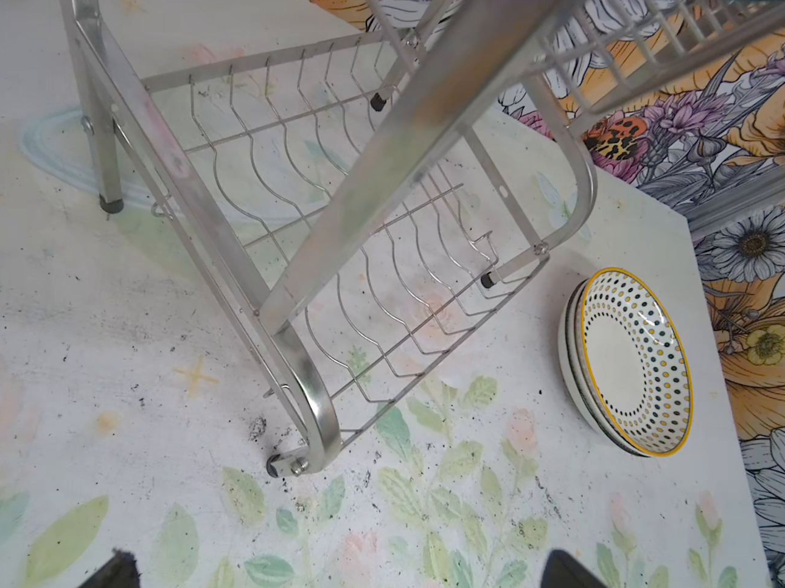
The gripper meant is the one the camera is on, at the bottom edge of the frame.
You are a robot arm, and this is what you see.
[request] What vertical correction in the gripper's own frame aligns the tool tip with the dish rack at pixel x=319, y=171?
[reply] 0.050 m up
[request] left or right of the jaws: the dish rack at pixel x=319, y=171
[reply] left
